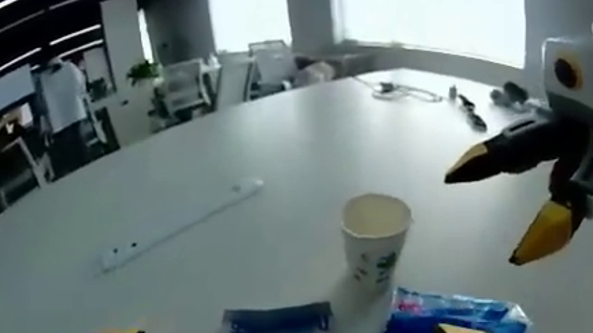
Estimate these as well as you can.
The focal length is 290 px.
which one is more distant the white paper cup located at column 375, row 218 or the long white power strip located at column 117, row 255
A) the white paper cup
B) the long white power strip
B
